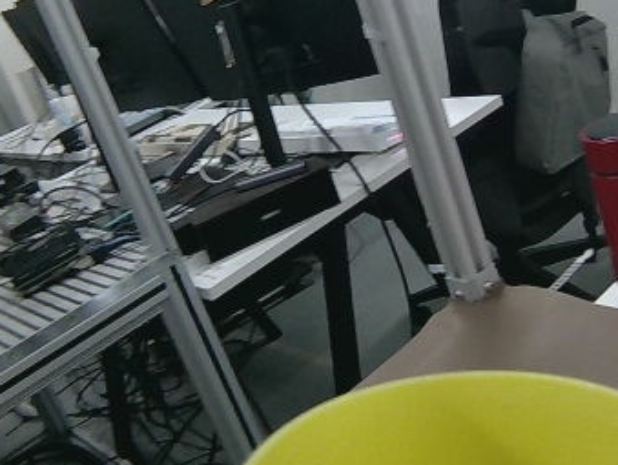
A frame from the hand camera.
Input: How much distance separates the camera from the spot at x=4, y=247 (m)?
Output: I'd say 1.557 m.
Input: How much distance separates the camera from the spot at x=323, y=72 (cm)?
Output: About 150.5 cm from the camera.
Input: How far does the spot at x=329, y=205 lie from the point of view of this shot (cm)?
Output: Approximately 135.7 cm.
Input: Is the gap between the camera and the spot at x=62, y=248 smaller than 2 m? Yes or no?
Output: yes
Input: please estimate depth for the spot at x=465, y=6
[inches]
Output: Maybe 64.8 in.
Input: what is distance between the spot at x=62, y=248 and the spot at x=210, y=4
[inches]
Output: Around 21.5 in, point to point.
